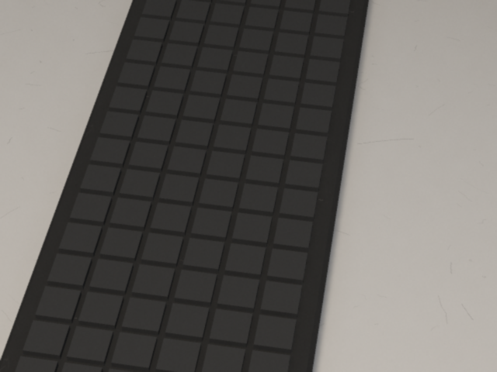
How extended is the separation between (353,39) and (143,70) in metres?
0.115

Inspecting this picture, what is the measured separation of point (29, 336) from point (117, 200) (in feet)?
0.279

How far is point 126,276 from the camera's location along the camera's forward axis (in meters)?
0.539

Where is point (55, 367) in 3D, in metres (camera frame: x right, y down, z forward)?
(-0.080, 0.075, 0.506)

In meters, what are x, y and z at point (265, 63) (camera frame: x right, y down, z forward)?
(0.009, -0.064, 0.639)

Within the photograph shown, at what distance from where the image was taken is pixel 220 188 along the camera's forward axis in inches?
22.70

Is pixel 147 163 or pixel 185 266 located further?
pixel 147 163

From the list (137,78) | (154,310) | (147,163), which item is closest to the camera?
(154,310)

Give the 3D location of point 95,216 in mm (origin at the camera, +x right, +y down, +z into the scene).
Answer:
(-71, 14, 564)

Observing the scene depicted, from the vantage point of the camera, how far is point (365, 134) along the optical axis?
2.057ft

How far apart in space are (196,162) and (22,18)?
16.6cm

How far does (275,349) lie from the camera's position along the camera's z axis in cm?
51.4

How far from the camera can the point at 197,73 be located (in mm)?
633

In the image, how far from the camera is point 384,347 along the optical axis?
0.535 m

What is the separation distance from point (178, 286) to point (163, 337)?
2.6 centimetres

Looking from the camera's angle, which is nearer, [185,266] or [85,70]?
[185,266]

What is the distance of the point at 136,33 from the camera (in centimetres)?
65.5

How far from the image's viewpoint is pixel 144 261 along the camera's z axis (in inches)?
21.54

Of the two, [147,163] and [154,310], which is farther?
[147,163]

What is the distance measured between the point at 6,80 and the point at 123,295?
175mm

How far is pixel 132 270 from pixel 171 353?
0.051 metres

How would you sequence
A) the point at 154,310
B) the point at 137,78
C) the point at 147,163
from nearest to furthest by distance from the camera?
the point at 154,310, the point at 147,163, the point at 137,78

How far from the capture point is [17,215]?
58.7 cm
